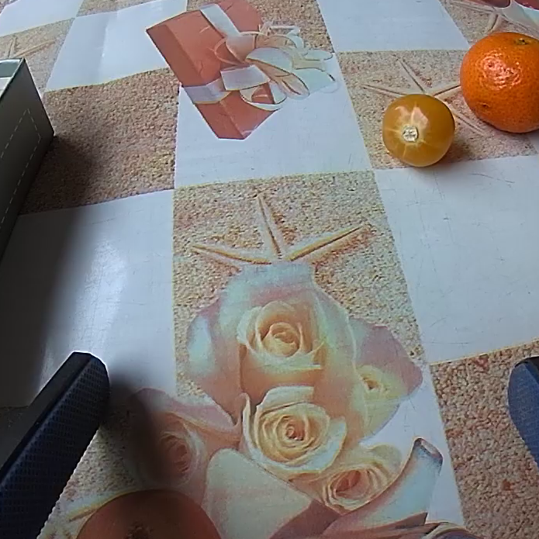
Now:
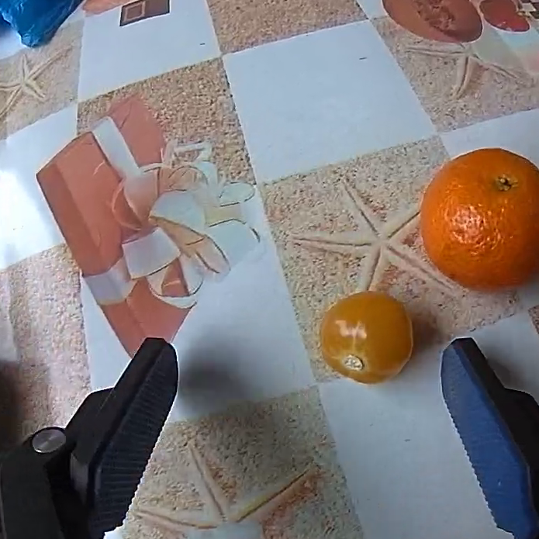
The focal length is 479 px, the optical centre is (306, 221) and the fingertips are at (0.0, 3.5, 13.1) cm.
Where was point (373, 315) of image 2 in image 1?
[427, 105]
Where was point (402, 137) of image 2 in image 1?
[446, 46]
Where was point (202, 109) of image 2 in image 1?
[294, 9]
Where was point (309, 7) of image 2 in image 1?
out of view
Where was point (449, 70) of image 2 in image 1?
[483, 18]
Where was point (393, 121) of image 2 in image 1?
[439, 37]
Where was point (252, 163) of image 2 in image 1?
[331, 41]
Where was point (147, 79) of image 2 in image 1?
out of view
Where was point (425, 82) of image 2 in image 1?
[464, 22]
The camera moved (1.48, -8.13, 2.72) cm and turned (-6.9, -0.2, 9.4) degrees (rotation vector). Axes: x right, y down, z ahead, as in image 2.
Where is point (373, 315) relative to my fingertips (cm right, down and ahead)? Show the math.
Same point in image 1: (427, 105)
Lens distortion: small
Without the rotation = (427, 105) rotated by (6.9, 0.2, -9.4) degrees = (407, 22)
Disparity in y = 22 - 315 = -293 px
Pixels from centre = 22 - 221 = -199 px
Depth = (focal length × move down - pixels from centre × move ahead) / disparity = (479 × (-8.13) - (-199) × 2.72) / (-293) = (-3894.27 - (-541.28)) / (-293) = -3352.99 / (-293) = 11.4 cm
Right of the camera = (x - centre x) × depth / focal length = (373 - 306) × 11.4 / 479 = 1.6 cm
Down from the camera = (y - centre y) × depth / focal length = (315 - 221) × 11.4 / 479 = 2.2 cm
Offset = (right, down, depth) - fingertips = (1.6, 2.2, 11.4) - (0.0, 3.5, 13.1) = (1.6, -1.3, -1.7) cm
Between the fingers? maybe
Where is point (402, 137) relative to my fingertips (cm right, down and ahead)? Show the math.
Same point in image 1: (446, 46)
Lens distortion: too large to triangulate
Depth ≈ 15.7 cm
Right of the camera = (x - centre x) × depth / focal length = (402 - 306) × 15.7 / 479 = 3.1 cm
Down from the camera = (y - centre y) × depth / focal length = (137 - 221) × 15.7 / 479 = -2.8 cm
Offset = (right, down, depth) - fingertips = (3.1, -2.8, 15.7) - (0.0, 3.5, 13.1) = (3.1, -6.3, 2.6) cm
Between the fingers? no
